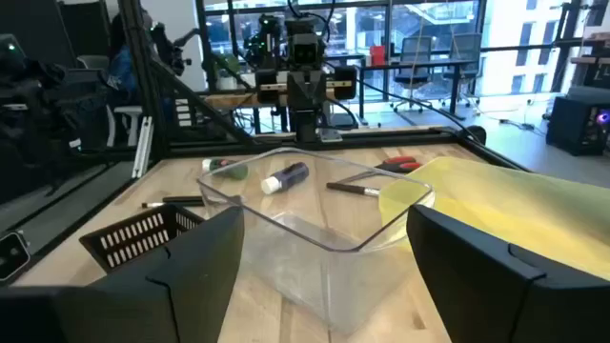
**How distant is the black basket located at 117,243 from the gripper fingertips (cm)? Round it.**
~36 cm

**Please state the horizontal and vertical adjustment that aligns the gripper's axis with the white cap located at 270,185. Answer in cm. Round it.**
left by 7 cm, down by 16 cm

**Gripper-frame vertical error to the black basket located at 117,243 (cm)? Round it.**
down by 16 cm

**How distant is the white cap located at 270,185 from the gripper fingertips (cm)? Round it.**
~44 cm

